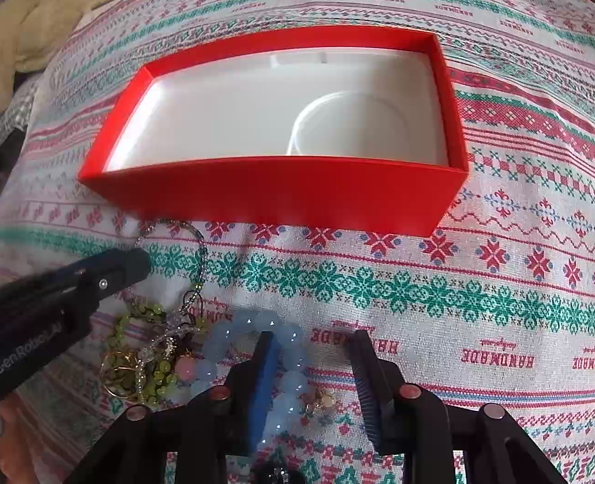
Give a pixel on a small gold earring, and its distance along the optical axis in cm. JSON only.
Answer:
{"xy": [323, 402], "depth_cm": 11.0}

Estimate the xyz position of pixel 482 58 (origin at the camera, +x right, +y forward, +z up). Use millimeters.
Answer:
(146, 160, 157)

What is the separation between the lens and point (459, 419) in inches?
2.34

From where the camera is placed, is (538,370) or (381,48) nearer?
(538,370)

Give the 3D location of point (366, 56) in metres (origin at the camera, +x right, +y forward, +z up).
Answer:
(0.034, 0.122, 0.098)

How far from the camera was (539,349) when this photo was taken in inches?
3.67

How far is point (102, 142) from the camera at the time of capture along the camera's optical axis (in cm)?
12.9

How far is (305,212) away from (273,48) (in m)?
0.10

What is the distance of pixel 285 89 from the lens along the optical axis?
0.424ft

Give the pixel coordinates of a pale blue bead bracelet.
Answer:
(290, 348)

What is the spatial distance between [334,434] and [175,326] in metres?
0.10

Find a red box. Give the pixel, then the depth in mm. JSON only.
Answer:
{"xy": [267, 191], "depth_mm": 111}

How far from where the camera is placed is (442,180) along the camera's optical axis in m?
0.08

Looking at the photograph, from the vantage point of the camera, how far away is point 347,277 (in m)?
0.13

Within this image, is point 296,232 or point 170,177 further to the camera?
point 296,232

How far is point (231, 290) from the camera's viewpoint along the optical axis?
13.8cm

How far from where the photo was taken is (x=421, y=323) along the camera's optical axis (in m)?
0.11

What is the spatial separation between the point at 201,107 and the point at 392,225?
0.12 m

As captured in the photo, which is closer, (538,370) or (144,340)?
(538,370)

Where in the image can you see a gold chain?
[118,371]

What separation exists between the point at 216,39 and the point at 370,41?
156 millimetres
